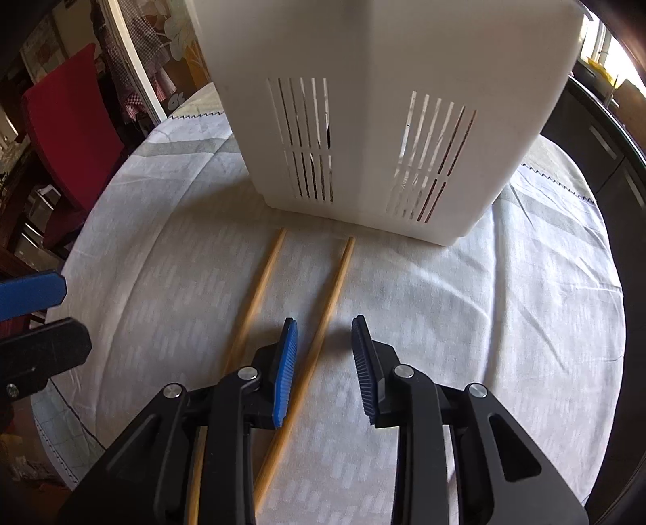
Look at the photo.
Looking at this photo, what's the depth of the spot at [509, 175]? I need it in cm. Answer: 8 cm
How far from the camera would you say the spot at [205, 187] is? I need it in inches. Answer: 7 in
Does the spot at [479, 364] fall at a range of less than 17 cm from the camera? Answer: yes
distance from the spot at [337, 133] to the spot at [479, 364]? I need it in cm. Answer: 14 cm
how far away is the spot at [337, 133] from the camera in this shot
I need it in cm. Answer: 9 cm
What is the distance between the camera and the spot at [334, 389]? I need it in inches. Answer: 5 in
